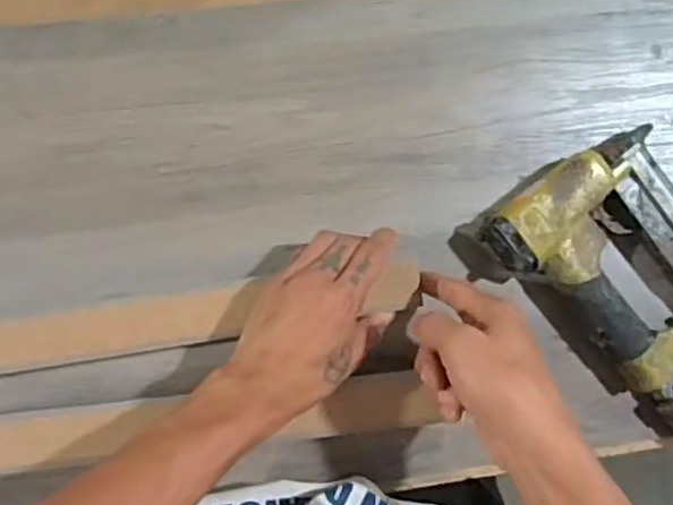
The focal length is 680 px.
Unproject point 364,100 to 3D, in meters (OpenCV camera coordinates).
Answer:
(0.021, -0.118, 0.523)

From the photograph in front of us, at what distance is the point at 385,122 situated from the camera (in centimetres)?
52.3

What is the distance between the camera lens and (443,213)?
526 mm

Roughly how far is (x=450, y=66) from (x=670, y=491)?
1235mm

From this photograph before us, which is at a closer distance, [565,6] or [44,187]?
[44,187]

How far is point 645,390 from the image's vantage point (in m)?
0.516

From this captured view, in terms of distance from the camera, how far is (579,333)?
535 millimetres

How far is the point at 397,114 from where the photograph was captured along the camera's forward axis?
523 mm

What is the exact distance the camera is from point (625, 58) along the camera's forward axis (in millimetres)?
545

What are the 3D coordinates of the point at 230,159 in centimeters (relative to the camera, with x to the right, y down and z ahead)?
(-8.0, -7.1, 51.5)

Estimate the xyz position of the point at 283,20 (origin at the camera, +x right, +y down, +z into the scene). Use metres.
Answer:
(-0.041, -0.179, 0.521)

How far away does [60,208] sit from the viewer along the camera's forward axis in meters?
0.492

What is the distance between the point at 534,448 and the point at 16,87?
0.419m

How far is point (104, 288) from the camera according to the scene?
1.638 feet

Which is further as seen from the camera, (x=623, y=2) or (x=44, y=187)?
(x=623, y=2)

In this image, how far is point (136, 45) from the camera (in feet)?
1.641

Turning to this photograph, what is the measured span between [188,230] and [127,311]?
7.4 centimetres

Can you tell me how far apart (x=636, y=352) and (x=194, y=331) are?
1.067 feet

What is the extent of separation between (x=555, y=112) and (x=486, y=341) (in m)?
0.229

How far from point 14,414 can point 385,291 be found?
0.276 metres
